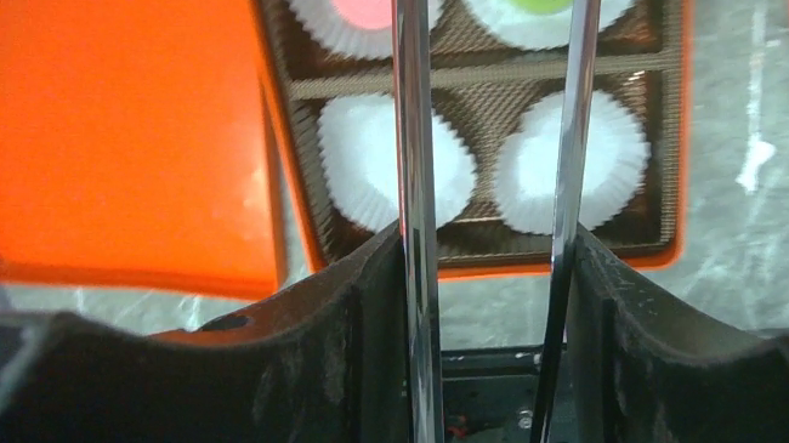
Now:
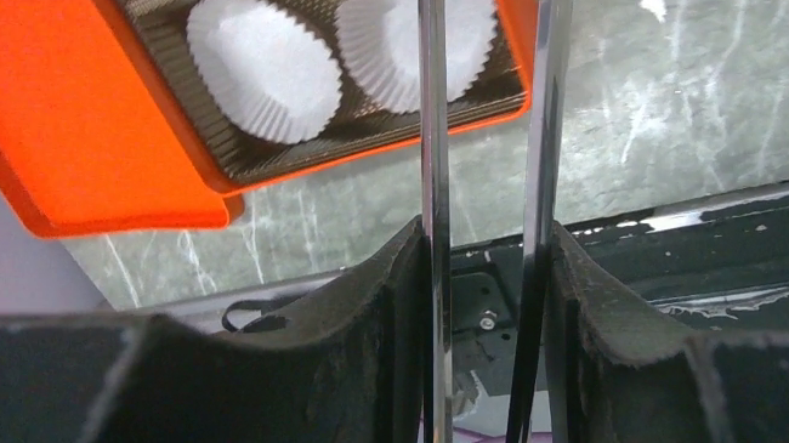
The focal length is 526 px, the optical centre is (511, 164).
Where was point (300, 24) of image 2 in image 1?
[455, 137]
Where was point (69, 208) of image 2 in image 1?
[40, 248]
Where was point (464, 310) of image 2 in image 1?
[498, 406]
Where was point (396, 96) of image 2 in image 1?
[518, 215]
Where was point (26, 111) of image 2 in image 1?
[33, 134]
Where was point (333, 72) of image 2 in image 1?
[468, 184]
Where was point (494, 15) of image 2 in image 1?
[645, 170]
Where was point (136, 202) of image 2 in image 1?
[145, 255]
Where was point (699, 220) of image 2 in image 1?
hidden
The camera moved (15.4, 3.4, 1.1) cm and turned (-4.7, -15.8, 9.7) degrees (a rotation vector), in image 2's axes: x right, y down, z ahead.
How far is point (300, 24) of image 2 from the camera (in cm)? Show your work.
In image 1: (455, 137)
Lens distortion: small
Without the rotation = (455, 137) rotated by (4.7, 15.8, -9.7) degrees = (593, 91)
Disparity in x = 593 - 300 = 293 px
Pixels from centre = 593 - 511 = 82 px
Depth = (focal length * move right - pixels from centre * move ahead) / disparity = (526 * 15.4 - 82 * 1.1) / 293 = (8100.4 - 90.2) / 293 = 8010.2 / 293 = 27.3 cm
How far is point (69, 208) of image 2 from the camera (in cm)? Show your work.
In image 1: (40, 248)
Lens distortion: too large to triangulate
Depth: about 41.2 cm
